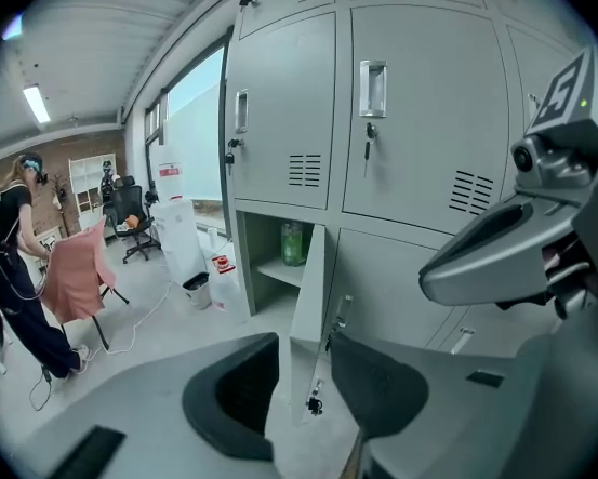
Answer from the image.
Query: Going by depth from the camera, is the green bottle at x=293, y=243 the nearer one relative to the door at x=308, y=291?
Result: no
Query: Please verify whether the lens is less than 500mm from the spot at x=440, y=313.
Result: yes
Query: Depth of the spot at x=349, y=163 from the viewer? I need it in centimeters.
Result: 26cm
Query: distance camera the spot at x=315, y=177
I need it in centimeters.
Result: 30cm
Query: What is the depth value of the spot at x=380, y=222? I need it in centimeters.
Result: 26cm
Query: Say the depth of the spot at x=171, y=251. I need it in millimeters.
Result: 1232mm
